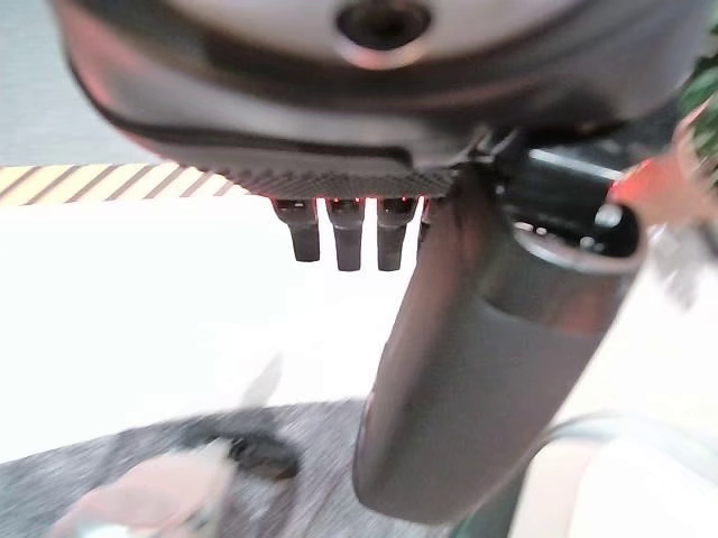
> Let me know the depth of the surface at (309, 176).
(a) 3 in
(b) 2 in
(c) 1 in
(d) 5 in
(a)
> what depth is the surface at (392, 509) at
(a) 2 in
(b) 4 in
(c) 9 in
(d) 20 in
(b)
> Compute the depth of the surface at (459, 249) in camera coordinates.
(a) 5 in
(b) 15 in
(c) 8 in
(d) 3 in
(d)
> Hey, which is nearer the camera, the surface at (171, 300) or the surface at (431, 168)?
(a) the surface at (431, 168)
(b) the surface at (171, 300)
(a)
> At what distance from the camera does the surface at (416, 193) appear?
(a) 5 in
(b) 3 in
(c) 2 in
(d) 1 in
(b)
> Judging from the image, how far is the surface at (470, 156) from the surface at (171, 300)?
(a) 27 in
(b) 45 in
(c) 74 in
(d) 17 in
(a)
